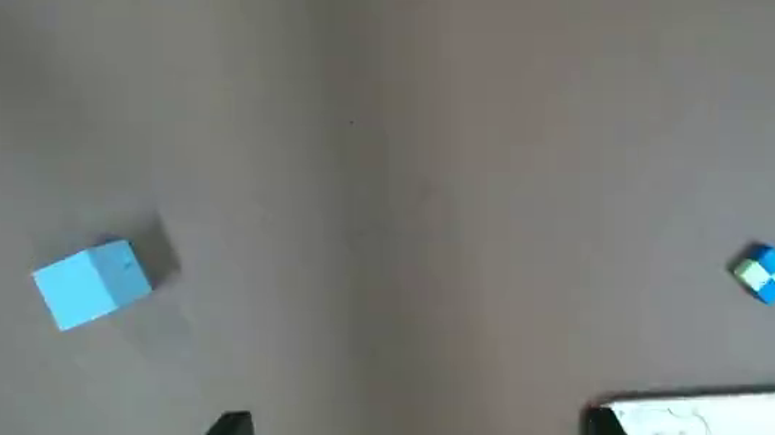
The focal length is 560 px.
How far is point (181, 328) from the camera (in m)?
0.57
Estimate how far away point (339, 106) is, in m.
0.54
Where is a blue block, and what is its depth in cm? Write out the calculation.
Pixel: (97, 279)
Opposite edges: (79, 253), (106, 314)
Size in the image = √((106 - 79)² + (314 - 253)²) = 67 px
True size ≈ 6.0 cm
Distance = focal length · true size / size in the image = 560 · 6.0 / 67 = 50.1 cm
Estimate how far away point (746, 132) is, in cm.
53.0
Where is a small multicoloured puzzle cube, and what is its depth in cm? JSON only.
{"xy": [765, 272], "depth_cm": 52.9}
